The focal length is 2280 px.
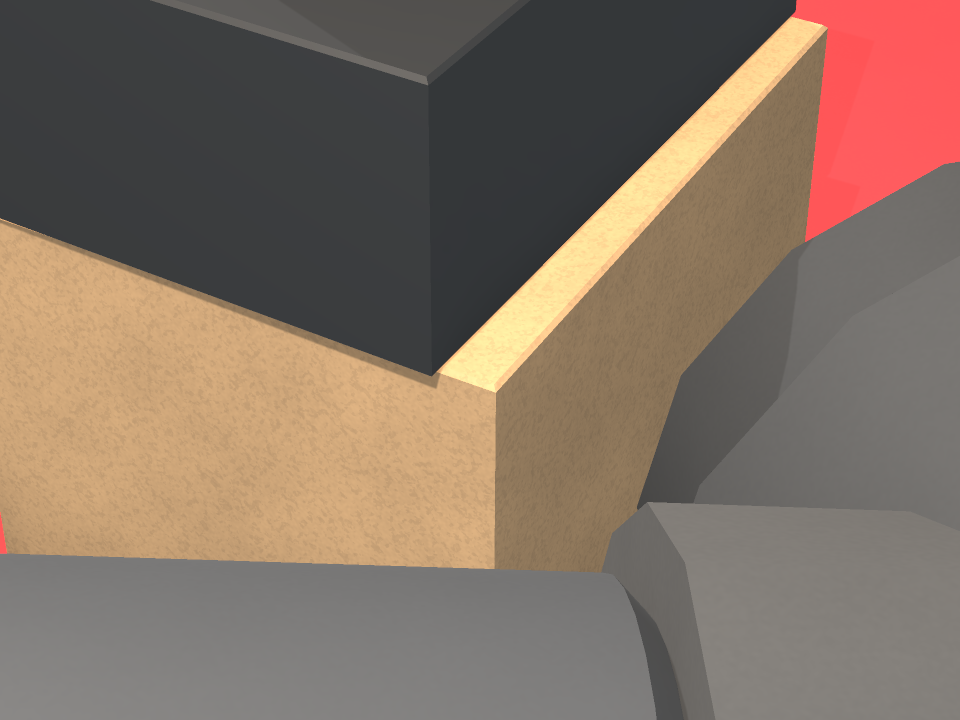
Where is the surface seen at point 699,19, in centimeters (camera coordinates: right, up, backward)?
(3.9, 6.1, -40.6)

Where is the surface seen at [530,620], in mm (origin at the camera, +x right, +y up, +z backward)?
(4, -21, -188)

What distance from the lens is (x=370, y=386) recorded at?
0.369 m

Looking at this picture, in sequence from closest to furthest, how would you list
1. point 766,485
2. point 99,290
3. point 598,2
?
point 766,485, point 598,2, point 99,290

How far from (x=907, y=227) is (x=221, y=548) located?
160mm

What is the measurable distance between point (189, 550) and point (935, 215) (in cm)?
17.2

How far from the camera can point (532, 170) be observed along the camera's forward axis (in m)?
0.364

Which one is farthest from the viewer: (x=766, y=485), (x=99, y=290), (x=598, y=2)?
(x=99, y=290)

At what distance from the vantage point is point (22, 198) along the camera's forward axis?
0.384 m

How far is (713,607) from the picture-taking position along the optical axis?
0.597 feet

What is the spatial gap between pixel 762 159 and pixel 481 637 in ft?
0.866

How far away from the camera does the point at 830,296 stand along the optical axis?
0.974ft

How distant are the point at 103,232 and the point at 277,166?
44mm

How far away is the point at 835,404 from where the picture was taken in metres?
0.219

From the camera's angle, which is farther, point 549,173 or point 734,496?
point 549,173

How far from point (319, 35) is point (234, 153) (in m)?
0.028

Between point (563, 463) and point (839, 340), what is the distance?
17.2 cm

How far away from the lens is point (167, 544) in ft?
1.375

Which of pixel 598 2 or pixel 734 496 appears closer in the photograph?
pixel 734 496

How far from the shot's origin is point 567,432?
38.8cm

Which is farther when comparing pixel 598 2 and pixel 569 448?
pixel 569 448

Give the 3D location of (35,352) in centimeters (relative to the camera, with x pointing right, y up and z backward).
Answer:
(-7.9, 0.1, -40.8)

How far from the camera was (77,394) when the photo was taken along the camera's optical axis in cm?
40.9
